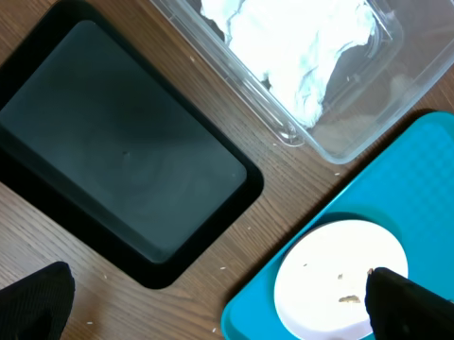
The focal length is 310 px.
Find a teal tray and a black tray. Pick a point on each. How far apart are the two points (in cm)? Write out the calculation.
Teal tray: pixel (431, 192), depth: about 41.5 cm
Black tray: pixel (78, 127), depth: about 33.3 cm
Offset in the image plane: about 44.8 cm
Depth offset = 41.5 - 33.3 = 8.2 cm
Straight-line distance = sqrt(offset in the image plane^2 + depth offset^2) = sqrt(44.8^2 + 8.2^2) = 45.5 cm
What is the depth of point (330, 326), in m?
0.43
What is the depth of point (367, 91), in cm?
37.2
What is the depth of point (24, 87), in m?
0.32
